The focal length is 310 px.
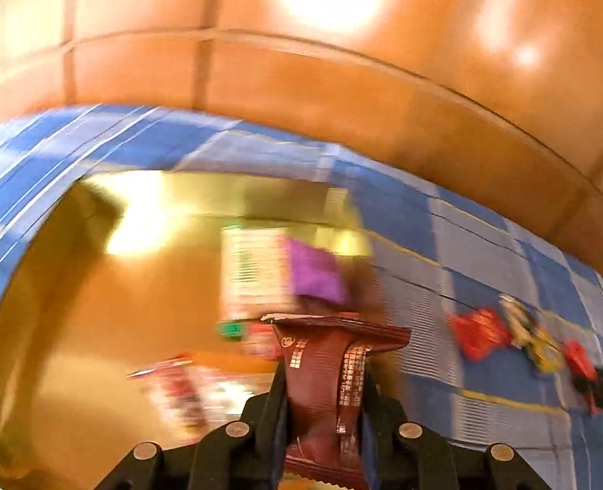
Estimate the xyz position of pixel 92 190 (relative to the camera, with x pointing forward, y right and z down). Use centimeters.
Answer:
(25.2, -20.9, -6.2)

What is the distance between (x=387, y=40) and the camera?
38.0 centimetres

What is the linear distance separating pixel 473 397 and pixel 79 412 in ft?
1.023

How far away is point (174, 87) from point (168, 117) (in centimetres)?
7.4

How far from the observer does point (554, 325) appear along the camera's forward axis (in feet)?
1.010

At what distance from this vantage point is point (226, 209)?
293mm

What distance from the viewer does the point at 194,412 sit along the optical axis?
142mm

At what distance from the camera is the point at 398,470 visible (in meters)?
0.054

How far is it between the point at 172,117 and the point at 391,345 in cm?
53.0

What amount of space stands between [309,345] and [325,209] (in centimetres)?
21.6

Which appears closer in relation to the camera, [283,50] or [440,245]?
[440,245]

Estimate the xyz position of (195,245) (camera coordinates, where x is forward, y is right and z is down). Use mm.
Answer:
(271, -97, -2)

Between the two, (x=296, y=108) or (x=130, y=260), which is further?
(x=296, y=108)

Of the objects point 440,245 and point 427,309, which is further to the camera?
point 440,245

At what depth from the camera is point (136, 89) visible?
49.2 centimetres

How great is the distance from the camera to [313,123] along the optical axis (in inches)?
19.61

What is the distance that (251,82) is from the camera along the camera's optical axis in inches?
18.38

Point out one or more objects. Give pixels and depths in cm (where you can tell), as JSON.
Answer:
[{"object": "dark maroon snack packet", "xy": [326, 381], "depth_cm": 8.6}, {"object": "gold tin", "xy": [50, 341]}, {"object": "red-and-white wrapper", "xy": [174, 391], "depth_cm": 14.9}, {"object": "purple packet", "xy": [314, 271], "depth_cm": 23.2}, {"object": "blue checked cloth", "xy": [473, 252], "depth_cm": 36.8}]
